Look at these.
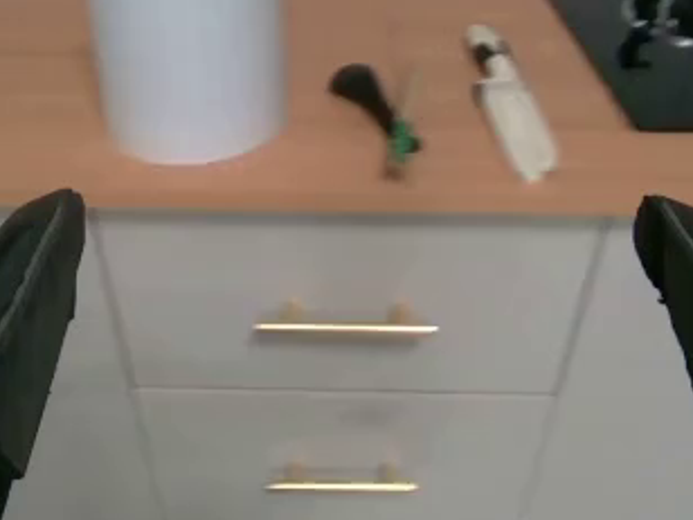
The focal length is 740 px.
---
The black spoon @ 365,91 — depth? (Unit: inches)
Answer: ~23.8 in
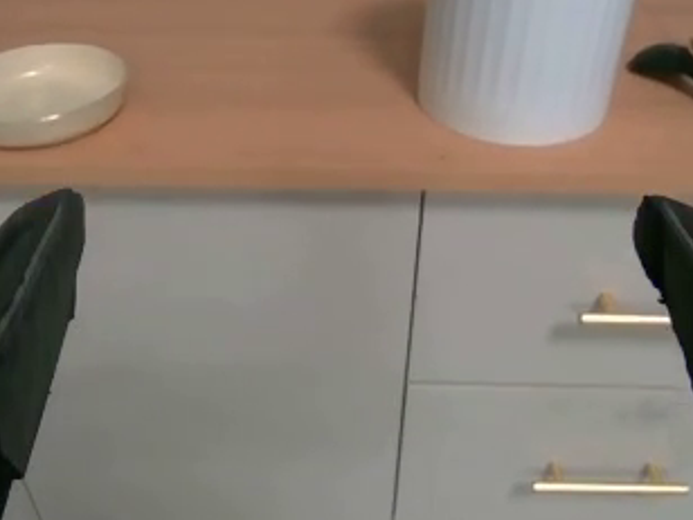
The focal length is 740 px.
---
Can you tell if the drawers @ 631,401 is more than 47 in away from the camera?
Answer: no
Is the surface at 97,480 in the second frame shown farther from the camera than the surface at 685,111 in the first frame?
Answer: yes
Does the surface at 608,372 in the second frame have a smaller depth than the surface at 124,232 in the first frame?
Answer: no
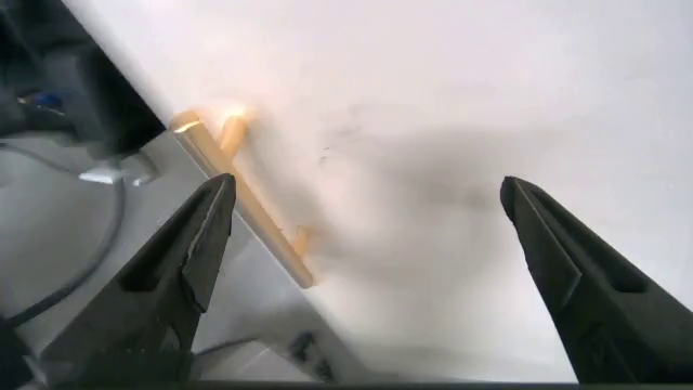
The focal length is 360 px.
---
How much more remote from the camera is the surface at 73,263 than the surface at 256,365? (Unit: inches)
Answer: ~5.1 in
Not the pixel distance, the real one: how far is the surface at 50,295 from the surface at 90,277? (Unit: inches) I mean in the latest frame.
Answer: ~3.0 in
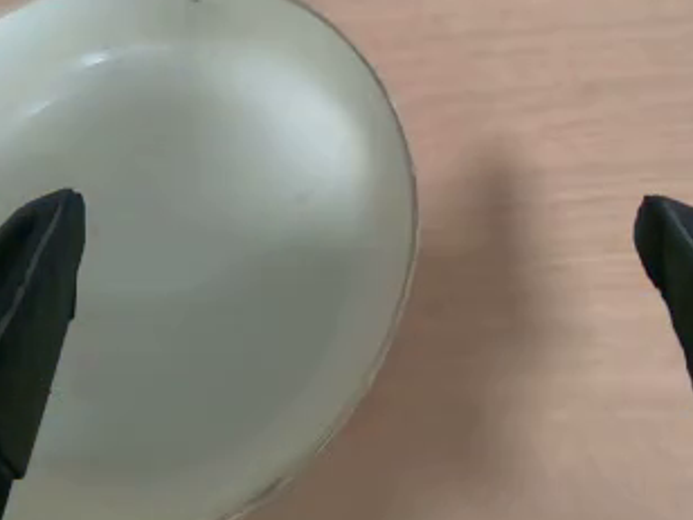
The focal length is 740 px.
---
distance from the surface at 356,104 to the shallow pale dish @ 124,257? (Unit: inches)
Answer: ~3.2 in
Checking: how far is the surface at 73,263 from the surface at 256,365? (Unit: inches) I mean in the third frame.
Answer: ~16.5 in
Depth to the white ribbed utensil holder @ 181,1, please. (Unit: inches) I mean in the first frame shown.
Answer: ~18.2 in
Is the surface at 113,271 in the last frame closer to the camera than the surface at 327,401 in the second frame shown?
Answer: yes
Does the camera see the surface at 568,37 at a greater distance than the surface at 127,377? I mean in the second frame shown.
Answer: no
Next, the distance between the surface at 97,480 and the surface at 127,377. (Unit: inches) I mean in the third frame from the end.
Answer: ~7.7 in
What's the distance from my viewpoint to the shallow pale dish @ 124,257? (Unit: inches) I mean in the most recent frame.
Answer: ~8.3 in
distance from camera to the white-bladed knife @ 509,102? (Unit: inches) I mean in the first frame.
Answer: ~23.8 in
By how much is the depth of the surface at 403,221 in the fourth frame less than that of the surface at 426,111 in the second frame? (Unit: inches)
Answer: 14.0 in
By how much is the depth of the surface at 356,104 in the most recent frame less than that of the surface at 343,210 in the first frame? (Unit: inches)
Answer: 12.4 in
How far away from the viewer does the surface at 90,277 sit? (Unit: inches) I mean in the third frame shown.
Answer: ~26.9 in
